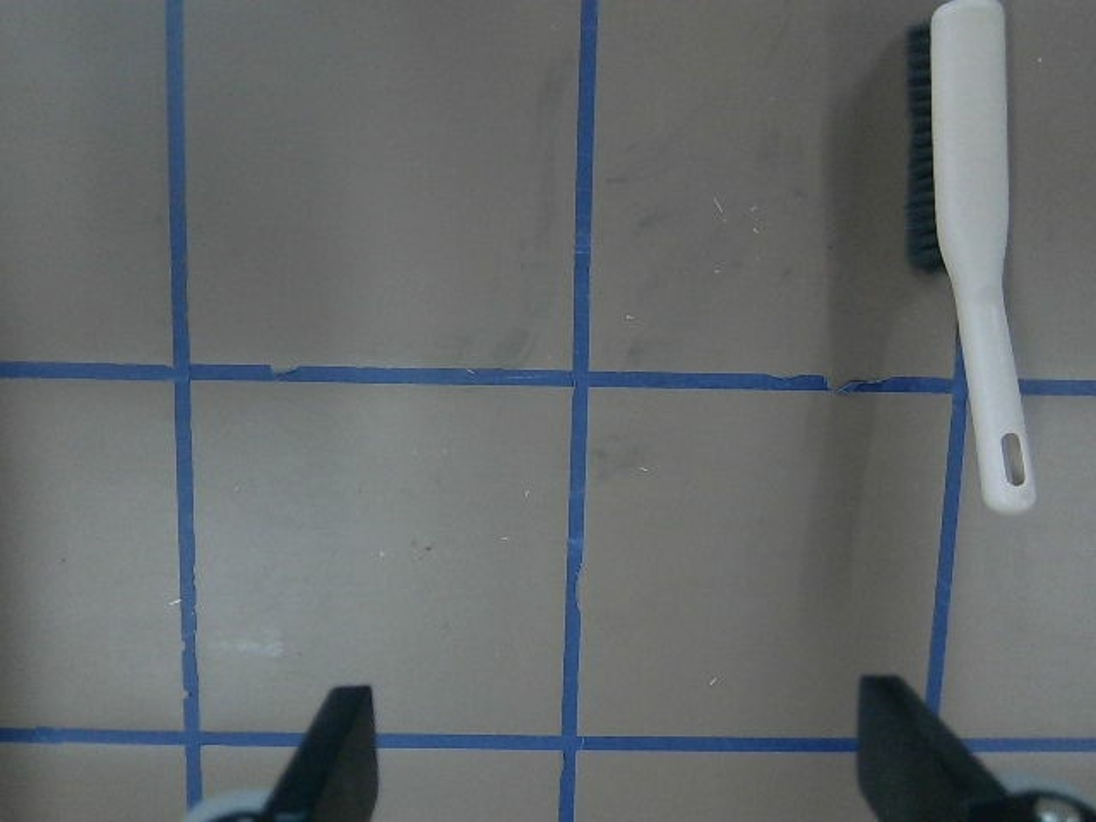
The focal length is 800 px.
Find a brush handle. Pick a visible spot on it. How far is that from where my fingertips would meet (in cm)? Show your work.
Where the fingertips would meet: pixel (610, 700), depth ~ 16.0 cm
Brush handle: pixel (1006, 478), depth ~ 40.9 cm
Ahead = object depth - fingertip depth = 40.9 - 16.0 = 24.9 cm
Right of the fingertips ~ 22.3 cm
Down from the fingertips ~ -2.5 cm
Straight-line distance = sqrt(ahead**2 + right**2 + down**2) = sqrt(24.9**2 + 22.3**2 + (-2.5)**2) = 33.5 cm
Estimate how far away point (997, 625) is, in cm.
51.2
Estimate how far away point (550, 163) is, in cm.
47.2
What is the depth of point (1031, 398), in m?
0.493
